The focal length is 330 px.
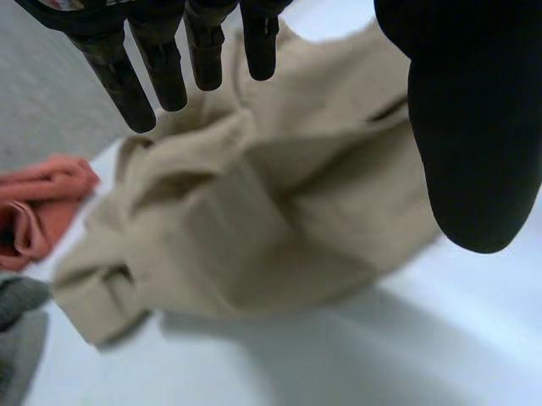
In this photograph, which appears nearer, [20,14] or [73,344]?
[73,344]

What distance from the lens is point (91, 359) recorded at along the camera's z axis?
0.251 meters

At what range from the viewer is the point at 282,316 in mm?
203

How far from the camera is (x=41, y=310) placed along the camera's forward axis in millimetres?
320

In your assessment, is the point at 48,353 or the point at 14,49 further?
the point at 14,49

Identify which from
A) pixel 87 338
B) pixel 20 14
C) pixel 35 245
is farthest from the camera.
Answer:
pixel 20 14

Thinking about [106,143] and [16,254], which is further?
[106,143]

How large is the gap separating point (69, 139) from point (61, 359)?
514 millimetres

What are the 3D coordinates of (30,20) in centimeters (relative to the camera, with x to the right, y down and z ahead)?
(-41.6, -32.1, 57.1)

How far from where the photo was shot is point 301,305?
0.654ft

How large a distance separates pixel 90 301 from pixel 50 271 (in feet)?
0.556

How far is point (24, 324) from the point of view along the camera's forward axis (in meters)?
0.304

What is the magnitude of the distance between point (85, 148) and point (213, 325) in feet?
1.945

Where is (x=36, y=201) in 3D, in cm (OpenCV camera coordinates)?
(-30.3, -0.5, 42.4)

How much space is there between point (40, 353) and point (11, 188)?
0.234 meters

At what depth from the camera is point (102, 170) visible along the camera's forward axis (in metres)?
0.588

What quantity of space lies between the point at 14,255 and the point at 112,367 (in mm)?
281

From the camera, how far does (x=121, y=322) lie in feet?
0.821

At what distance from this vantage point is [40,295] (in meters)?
0.327

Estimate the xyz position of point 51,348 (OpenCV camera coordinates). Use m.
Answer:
(-0.186, 0.121, 0.278)

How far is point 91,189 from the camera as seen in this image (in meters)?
0.504

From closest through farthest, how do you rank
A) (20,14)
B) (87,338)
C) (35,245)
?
1. (87,338)
2. (35,245)
3. (20,14)

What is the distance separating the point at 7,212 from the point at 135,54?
419 millimetres
